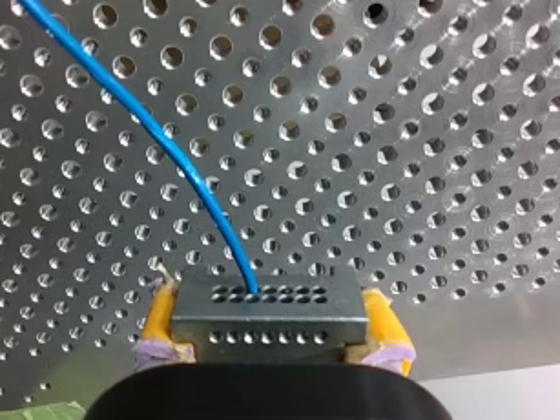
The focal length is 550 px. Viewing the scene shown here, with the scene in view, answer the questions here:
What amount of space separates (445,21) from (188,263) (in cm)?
16.2

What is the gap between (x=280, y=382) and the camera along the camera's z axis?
85 mm

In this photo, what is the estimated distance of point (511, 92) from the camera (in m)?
0.229

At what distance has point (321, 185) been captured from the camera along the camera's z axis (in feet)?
0.842

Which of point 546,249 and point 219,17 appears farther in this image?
point 546,249

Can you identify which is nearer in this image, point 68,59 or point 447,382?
point 68,59

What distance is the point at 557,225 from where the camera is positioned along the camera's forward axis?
0.876 feet

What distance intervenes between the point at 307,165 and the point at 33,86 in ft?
0.394

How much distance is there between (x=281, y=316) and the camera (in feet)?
0.410

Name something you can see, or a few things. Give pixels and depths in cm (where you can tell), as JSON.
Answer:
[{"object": "connector", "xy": [267, 316], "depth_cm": 12.5}, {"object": "blue cable", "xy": [150, 117]}]

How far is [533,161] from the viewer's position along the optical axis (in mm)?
247

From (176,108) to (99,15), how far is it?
45 millimetres

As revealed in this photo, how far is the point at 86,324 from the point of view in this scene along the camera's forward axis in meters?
0.302

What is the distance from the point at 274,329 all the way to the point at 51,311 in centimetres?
21.3

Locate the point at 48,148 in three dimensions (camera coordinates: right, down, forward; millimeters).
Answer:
(-102, -27, 241)

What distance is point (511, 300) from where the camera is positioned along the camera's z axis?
0.295 metres

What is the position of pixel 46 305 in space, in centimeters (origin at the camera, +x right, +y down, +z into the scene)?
(-12.7, 5.2, 29.4)

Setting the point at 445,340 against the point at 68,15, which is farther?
the point at 445,340
